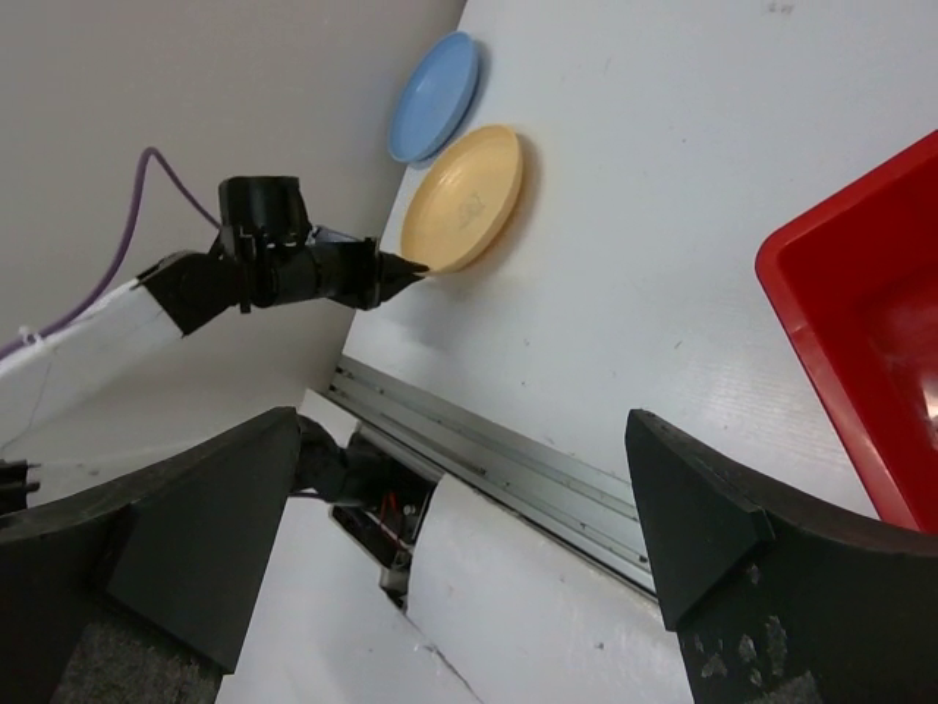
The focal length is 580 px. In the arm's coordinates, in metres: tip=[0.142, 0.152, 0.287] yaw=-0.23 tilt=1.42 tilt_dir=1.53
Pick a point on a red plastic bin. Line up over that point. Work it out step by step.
Red plastic bin: at (847, 272)
Spot straight below the gripper: (858, 532)
Gap right in the image ≈ 0.042 m
Gap up in the image ≈ 0.127 m
Image right, in the arm's axes = (cos(yaw), sin(yaw)) = (cos(-0.23), sin(-0.23)) = (0.974, -0.228)
Image up, in the arm's axes = (-sin(yaw), cos(yaw)) = (0.228, 0.974)
Move = gap right * image right + gap up * image up = 0.042 * (0.974, -0.228) + 0.127 * (0.228, 0.974) = (0.070, 0.114) m
Target = tip + move = (0.142, 0.152) + (0.070, 0.114) = (0.212, 0.266) m
Length of the move = sqrt(0.070^2 + 0.114^2) = 0.134 m
Lined up before the move (within 0.02 m)? 0.134 >= 0.02, so no
